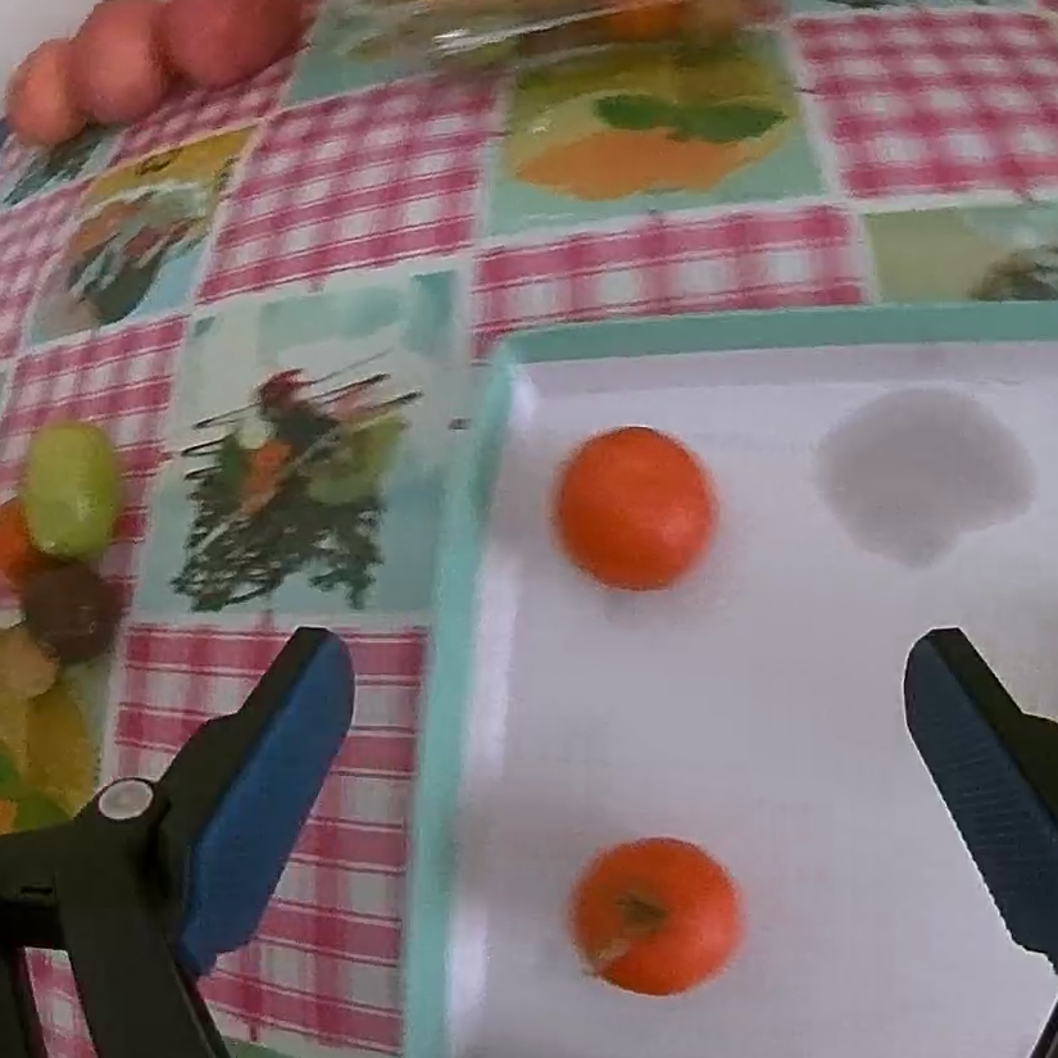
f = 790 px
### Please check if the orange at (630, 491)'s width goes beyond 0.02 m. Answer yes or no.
Yes

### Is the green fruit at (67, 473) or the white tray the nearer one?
The white tray

